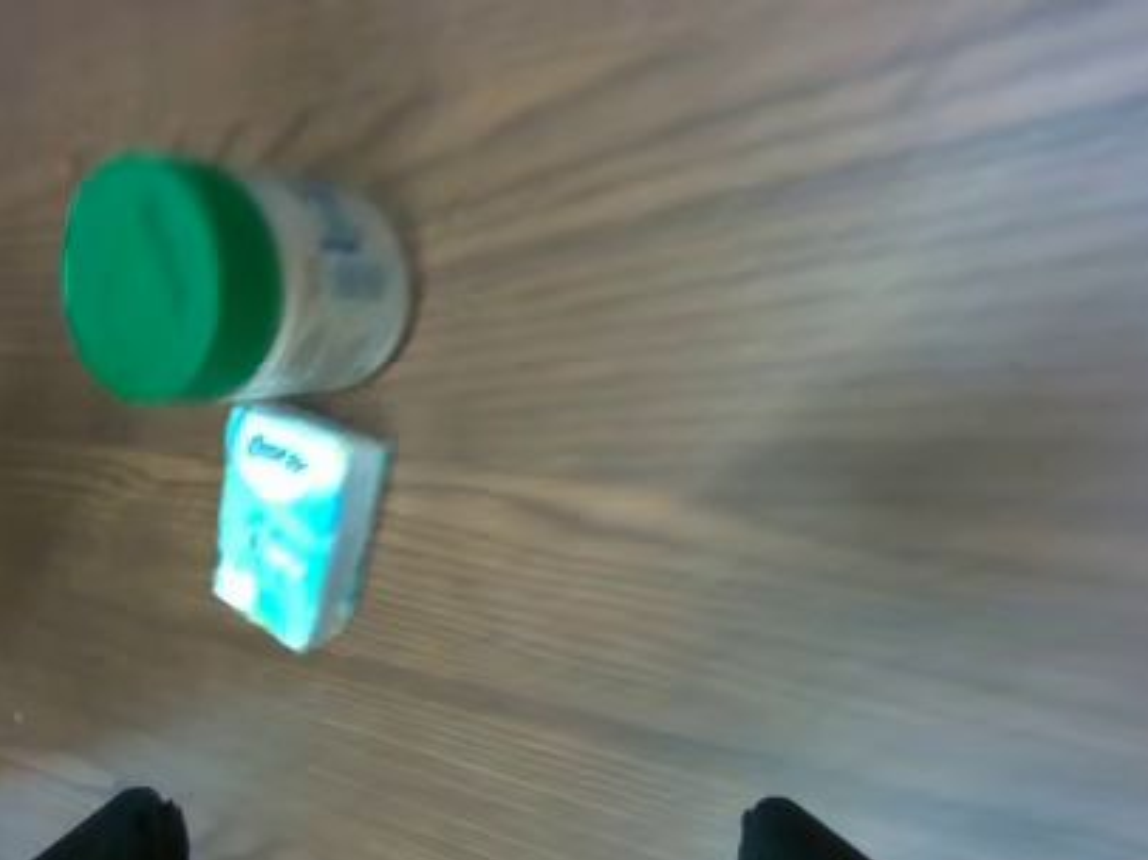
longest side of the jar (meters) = 0.099
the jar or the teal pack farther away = teal pack
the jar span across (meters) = 0.058
